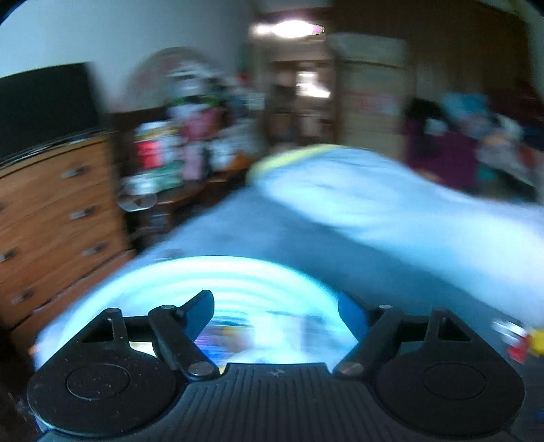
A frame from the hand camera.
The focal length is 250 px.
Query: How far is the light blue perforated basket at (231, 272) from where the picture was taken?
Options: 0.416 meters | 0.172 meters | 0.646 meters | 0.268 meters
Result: 0.416 meters
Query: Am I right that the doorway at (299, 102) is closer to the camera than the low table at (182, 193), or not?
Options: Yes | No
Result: No
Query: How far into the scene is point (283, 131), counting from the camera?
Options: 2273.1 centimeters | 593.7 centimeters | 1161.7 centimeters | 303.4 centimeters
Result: 303.4 centimeters
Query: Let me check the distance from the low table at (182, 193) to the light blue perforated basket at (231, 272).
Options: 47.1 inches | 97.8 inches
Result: 47.1 inches
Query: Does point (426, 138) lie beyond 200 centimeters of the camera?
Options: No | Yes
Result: No
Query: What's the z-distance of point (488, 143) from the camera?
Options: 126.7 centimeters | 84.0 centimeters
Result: 126.7 centimeters
